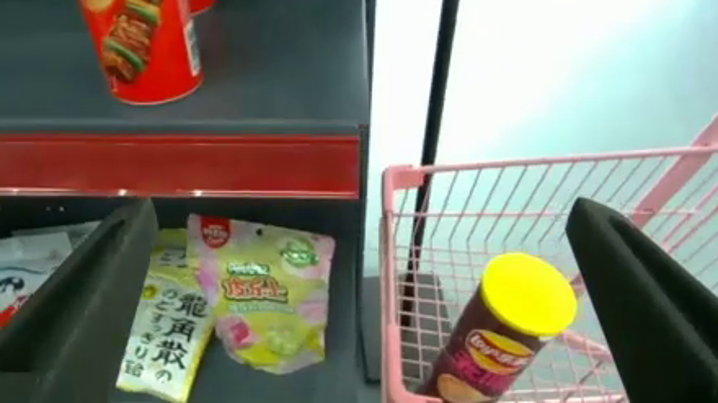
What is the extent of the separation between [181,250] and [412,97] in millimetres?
1438

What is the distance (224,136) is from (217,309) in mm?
344

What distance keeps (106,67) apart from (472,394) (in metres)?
0.377

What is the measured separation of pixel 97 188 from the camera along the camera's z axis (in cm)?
33.9

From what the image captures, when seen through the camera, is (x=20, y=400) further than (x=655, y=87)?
No

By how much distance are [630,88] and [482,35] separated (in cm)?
63.7

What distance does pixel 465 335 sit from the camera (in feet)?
1.390

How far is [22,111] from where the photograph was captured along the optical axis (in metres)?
0.338

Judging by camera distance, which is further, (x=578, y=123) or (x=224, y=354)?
(x=578, y=123)

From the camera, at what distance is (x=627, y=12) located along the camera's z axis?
8.471 ft

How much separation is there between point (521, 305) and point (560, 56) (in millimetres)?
2196

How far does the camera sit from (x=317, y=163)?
13.46 inches

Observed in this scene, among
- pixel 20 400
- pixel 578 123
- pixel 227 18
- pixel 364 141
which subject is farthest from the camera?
pixel 578 123

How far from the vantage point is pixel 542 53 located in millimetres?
2354

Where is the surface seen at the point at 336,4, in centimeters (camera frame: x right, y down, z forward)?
(-2.0, -17.2, 47.5)

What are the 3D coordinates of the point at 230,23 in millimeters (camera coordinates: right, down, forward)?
(-106, -145, 438)

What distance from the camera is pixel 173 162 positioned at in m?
0.337

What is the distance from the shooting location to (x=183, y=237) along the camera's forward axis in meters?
0.799

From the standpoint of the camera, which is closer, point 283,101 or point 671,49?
point 283,101

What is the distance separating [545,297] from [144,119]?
30.3cm

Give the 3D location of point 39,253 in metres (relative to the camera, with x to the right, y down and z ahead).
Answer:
(-0.456, 0.074, 0.722)

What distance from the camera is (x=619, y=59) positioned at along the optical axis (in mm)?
2340

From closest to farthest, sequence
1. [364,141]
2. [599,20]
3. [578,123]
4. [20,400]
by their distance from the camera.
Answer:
[20,400]
[364,141]
[578,123]
[599,20]
